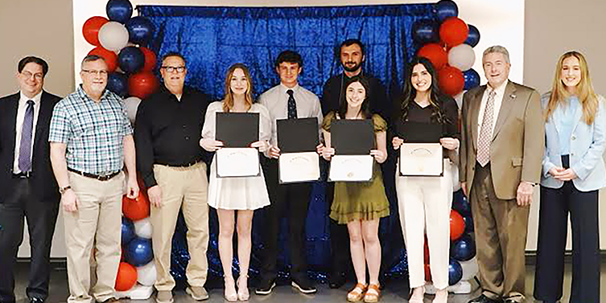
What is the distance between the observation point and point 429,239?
509cm

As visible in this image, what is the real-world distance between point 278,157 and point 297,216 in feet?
1.64

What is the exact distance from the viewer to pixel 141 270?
211 inches

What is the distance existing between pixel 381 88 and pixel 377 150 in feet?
2.38

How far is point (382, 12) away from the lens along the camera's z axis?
5853 mm

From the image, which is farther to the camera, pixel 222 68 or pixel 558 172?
pixel 222 68

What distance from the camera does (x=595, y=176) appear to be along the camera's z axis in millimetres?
4784

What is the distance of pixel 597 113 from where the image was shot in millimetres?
4733

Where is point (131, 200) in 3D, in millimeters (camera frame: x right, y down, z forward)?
(-1176, 337, 5237)

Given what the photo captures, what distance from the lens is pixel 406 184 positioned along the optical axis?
16.5 ft

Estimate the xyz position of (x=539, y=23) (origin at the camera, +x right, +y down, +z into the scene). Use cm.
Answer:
(193, -104, 625)

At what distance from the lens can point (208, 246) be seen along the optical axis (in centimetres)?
564

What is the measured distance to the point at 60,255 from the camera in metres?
6.30

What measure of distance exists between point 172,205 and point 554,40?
3.37 metres

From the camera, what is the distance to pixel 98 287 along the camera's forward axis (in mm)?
5067

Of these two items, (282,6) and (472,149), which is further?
(282,6)

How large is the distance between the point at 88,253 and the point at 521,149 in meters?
2.85

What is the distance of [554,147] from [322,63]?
1900 millimetres

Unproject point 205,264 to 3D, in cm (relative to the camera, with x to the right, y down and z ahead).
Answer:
(-68, 79, 537)

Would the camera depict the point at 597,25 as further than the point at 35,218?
Yes

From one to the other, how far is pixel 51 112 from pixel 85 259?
3.33 ft
